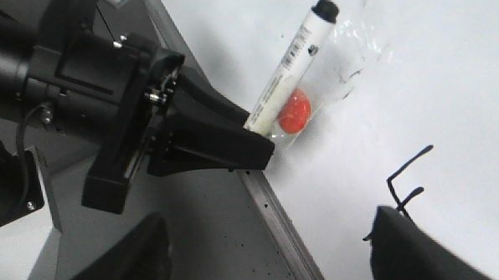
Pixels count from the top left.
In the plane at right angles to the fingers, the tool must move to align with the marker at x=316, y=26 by 2.6 centimeters right and 4.5 centimeters up.
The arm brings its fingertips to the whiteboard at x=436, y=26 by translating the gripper 9.7 centimeters right, 4.2 centimeters up and 14.5 centimeters forward.
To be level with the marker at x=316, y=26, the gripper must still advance 12.6 centimeters.
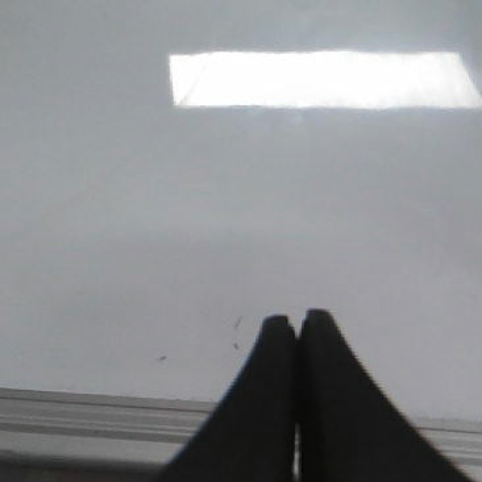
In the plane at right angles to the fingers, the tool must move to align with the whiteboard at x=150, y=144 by 5.1 centimeters left and 0.6 centimeters up.
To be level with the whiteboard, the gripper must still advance 11.7 centimeters.
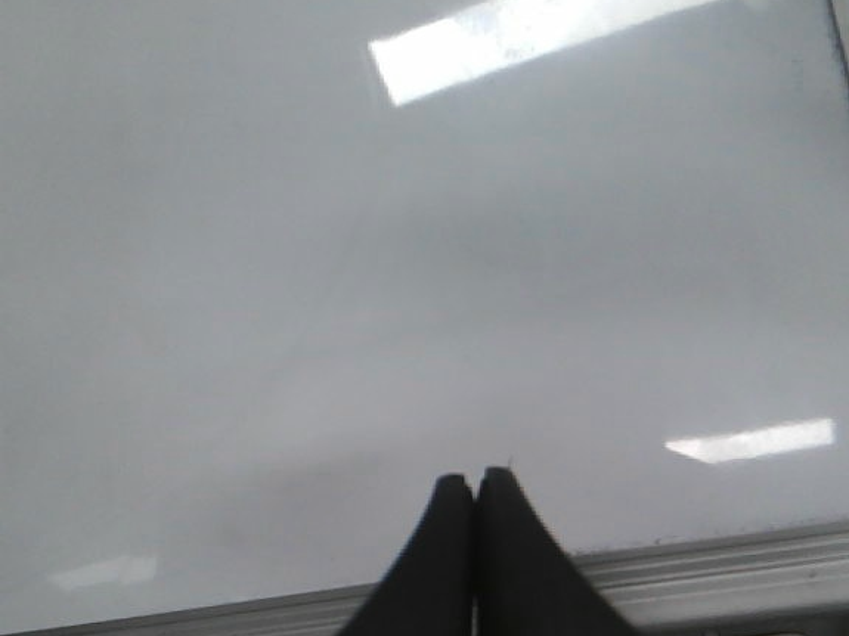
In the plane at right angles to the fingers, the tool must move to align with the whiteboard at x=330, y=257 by 4.1 centimeters left and 1.9 centimeters up.
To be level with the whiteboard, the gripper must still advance 9.9 centimeters.
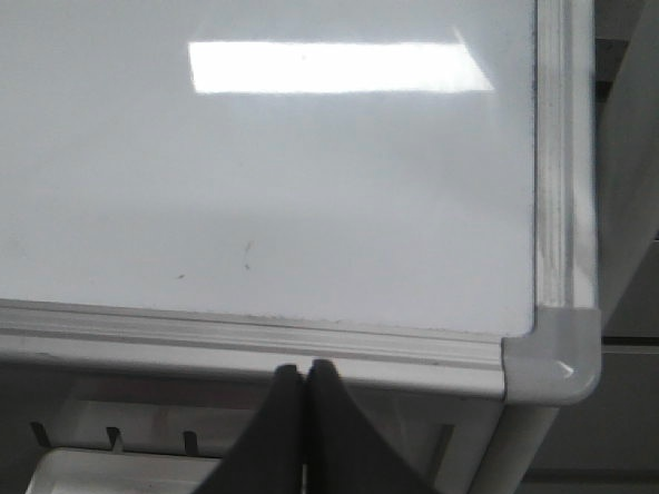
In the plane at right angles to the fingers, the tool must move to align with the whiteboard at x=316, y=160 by 0.4 centimeters right and 3.4 centimeters up.
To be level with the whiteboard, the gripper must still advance 9.8 centimeters.
